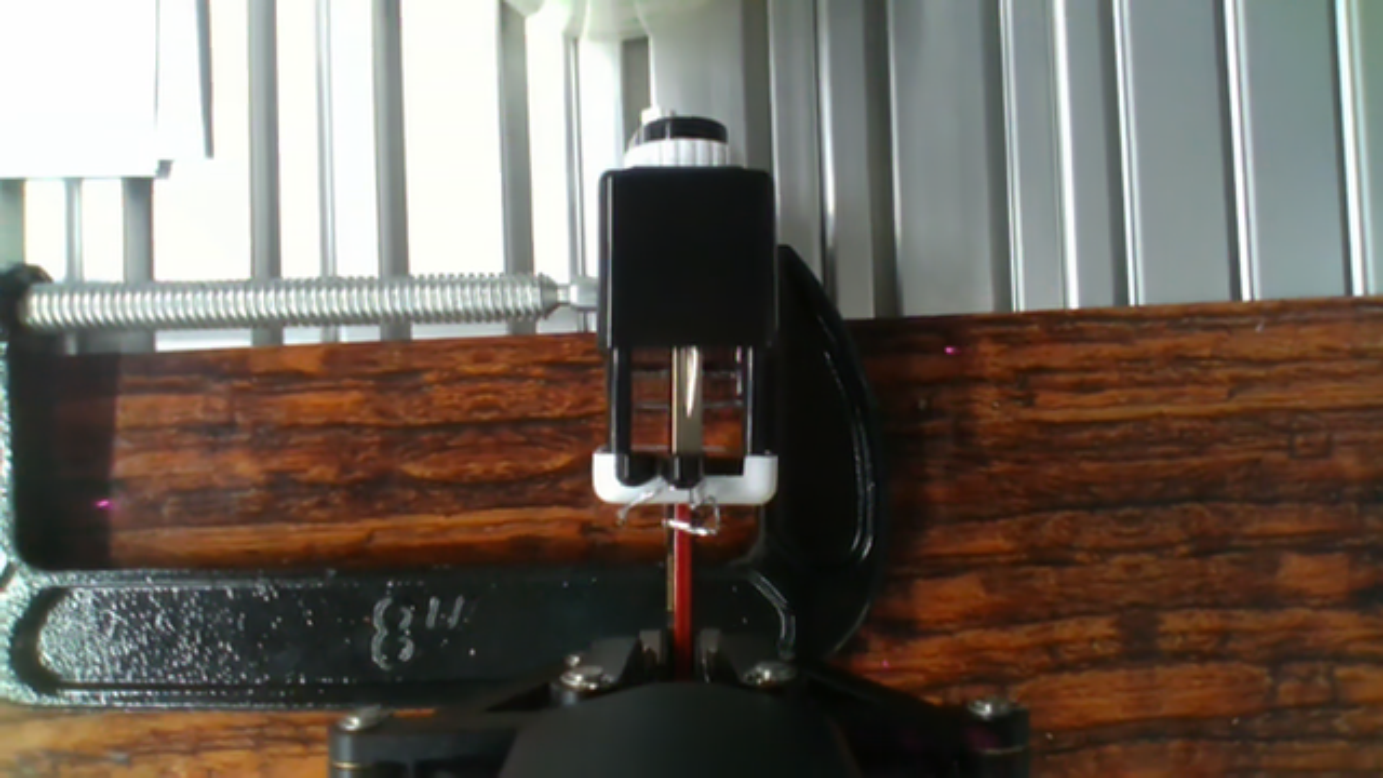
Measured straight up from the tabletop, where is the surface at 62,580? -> roughly 20 mm
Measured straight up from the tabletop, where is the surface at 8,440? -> roughly 20 mm
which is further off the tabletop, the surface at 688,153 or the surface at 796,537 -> the surface at 688,153
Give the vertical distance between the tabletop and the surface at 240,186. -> roughly 0 mm
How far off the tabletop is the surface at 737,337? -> roughly 81 mm
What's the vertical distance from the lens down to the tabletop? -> roughly 316 mm
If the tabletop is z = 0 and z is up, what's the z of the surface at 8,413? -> roughly 20 mm
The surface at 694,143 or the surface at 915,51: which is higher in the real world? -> the surface at 694,143
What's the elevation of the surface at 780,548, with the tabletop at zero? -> roughly 16 mm
